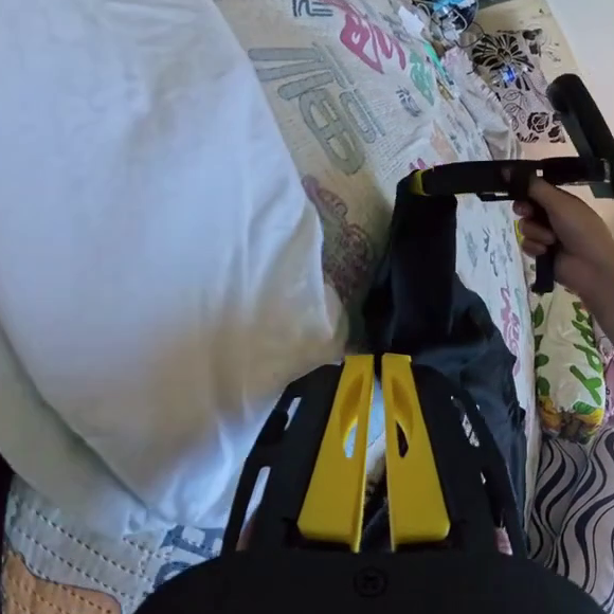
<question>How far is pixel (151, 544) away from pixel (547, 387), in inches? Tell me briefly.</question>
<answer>Measured point to point, pixel (151, 544) and pixel (547, 387) are 56.1 in apart.</answer>
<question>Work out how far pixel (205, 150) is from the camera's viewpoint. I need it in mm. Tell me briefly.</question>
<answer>The camera sees pixel (205, 150) at a depth of 161 mm.</answer>
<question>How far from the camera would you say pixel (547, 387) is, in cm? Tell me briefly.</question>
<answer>The depth of pixel (547, 387) is 96.4 cm.</answer>
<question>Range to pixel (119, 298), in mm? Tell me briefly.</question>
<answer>From the lens, pixel (119, 298) is about 122 mm away.</answer>
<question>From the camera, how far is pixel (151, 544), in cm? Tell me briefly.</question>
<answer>Pixel (151, 544) has a depth from the camera of 13.6 cm.</answer>
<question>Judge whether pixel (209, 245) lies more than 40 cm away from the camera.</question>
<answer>Nope</answer>
